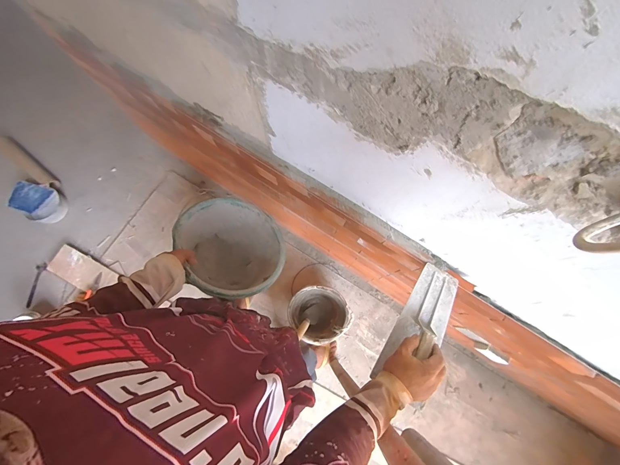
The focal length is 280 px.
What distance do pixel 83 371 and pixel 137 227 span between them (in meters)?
1.466

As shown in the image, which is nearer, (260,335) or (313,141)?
(260,335)

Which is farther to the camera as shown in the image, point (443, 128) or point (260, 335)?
point (260, 335)

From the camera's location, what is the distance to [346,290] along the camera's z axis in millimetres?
1388

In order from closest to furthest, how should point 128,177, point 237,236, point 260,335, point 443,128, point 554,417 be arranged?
point 443,128
point 260,335
point 237,236
point 554,417
point 128,177

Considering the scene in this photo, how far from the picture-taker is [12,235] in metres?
1.461

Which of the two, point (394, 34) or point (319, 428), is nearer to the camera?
point (394, 34)

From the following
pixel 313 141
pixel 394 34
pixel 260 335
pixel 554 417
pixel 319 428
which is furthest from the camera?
pixel 554 417

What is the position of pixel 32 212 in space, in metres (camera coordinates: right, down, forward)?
(-1.412, -0.102, 1.411)

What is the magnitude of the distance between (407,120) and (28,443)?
42.4 cm

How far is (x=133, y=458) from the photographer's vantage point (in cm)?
17.2

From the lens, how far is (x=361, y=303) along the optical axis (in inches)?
53.55

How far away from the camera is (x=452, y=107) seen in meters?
0.317

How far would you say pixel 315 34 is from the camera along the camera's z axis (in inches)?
13.34

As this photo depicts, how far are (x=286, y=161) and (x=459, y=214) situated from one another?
43.3 centimetres

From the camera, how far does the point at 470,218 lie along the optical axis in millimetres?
470

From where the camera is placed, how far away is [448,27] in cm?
24.8

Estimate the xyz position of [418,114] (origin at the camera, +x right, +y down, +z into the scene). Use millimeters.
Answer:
(137, -150, 352)

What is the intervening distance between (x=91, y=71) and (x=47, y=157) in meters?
0.966

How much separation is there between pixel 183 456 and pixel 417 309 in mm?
534

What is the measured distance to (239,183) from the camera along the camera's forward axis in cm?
115.7

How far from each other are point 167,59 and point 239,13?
0.351 meters

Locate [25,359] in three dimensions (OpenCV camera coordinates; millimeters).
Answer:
(-193, 86, 188)
